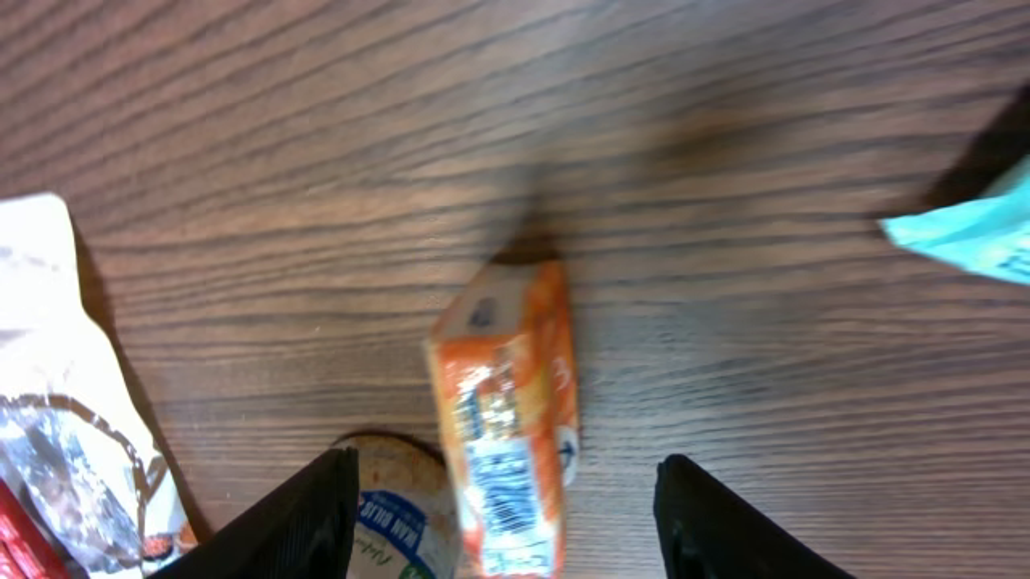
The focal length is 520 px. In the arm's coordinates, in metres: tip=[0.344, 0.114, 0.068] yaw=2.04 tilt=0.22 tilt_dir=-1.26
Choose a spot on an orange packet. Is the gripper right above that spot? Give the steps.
Orange packet: pixel (499, 348)
Where the gripper would land: (535, 398)
Offset right in the picture ≈ -0.008 m
Offset up in the picture ≈ 0.013 m
Picture right, in the arm's axes = (cos(yaw), sin(yaw)) = (cos(2.04), sin(2.04)) = (-0.452, 0.892)
Picture up, in the arm's axes = (-sin(yaw), cos(yaw)) = (-0.892, -0.452)
Move = offset right · picture right + offset up · picture up = -0.008 · (-0.452, 0.892) + 0.013 · (-0.892, -0.452) = (-0.008, -0.013) m
Target = tip + move = (0.344, 0.114) + (-0.008, -0.013) = (0.336, 0.101) m
Length of the move = √((-0.008)² + (-0.013)²) = 0.015 m
Lined up (within 0.02 m)? 0.015 < 0.02, so yes
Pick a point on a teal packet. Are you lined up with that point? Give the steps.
Teal packet: pixel (971, 234)
Where the gripper would land: (535, 398)
Offset right in the picture ≈ 0.089 m
Offset up in the picture ≈ 0.037 m
Picture right, in the arm's axes = (cos(yaw), sin(yaw)) = (cos(2.04), sin(2.04)) = (-0.452, 0.892)
Picture up, in the arm's axes = (-sin(yaw), cos(yaw)) = (-0.892, -0.452)
Move = offset right · picture right + offset up · picture up = 0.089 · (-0.452, 0.892) + 0.037 · (-0.892, -0.452) = (-0.073, 0.063) m
Target = tip + move = (0.344, 0.114) + (-0.073, 0.063) = (0.271, 0.177) m
Length of the move = √((-0.073)² + 0.063²) = 0.096 m
Lined up (within 0.02 m)? 0.096 ≥ 0.02, so no
